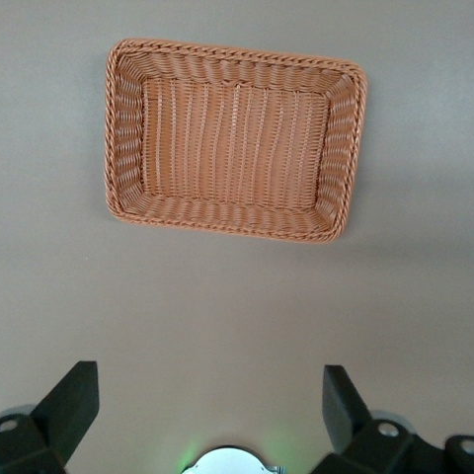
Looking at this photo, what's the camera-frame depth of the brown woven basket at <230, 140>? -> 57.8 cm.
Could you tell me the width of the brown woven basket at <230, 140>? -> 24.5 cm.
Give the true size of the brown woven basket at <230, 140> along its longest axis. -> 34.4 cm.
